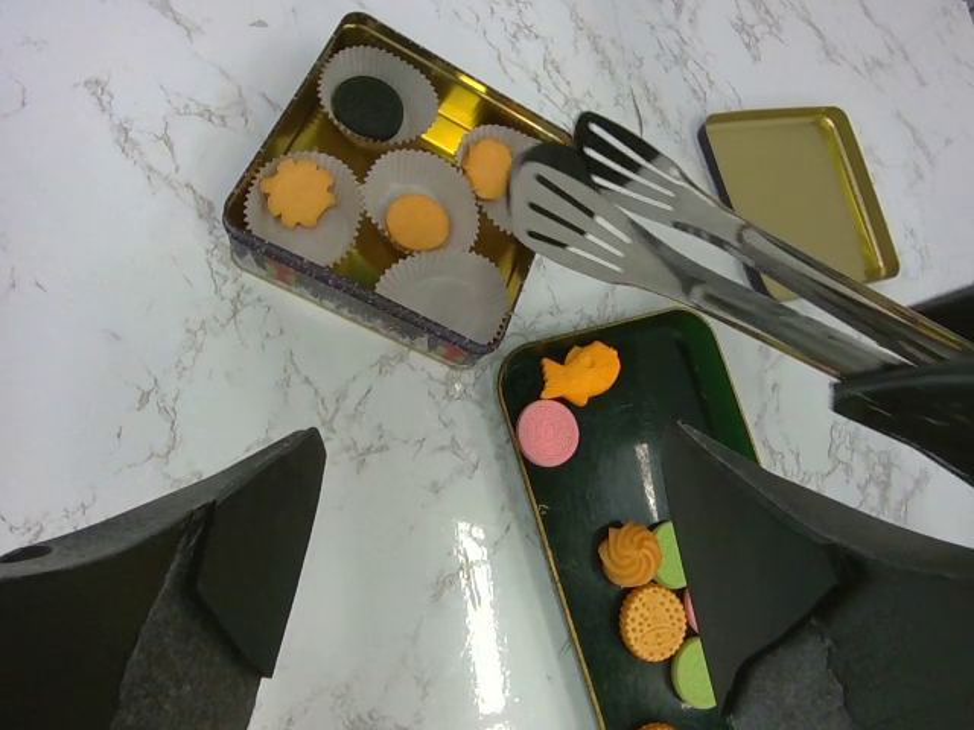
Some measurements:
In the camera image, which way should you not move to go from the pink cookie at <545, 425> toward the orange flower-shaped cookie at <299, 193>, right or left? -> right
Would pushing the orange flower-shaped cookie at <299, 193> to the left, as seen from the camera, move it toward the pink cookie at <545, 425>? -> no
